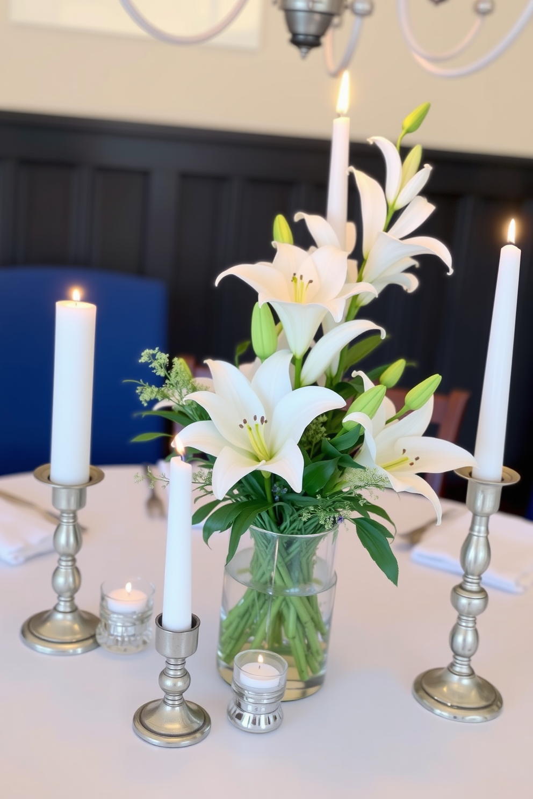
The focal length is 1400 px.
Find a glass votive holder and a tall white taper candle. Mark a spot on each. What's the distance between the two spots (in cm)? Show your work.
Glass votive holder: pixel (257, 691), depth ~ 141.0 cm
Tall white taper candle: pixel (498, 366), depth ~ 146.8 cm
Gap across the image ~ 41.6 cm
Depth gap = 146.8 - 141.0 = 5.8 cm
Straight-line distance = sqrt(gap across the image**2 + depth gap**2) = sqrt(41.6**2 + 5.8**2) = 42.0 cm
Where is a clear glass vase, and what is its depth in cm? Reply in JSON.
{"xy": [280, 604], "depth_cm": 147.1}
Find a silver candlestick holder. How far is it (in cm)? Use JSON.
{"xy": [467, 603], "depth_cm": 150.9}
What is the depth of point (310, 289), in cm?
142.4
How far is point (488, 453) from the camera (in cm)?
148.5
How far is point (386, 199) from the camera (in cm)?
148.6
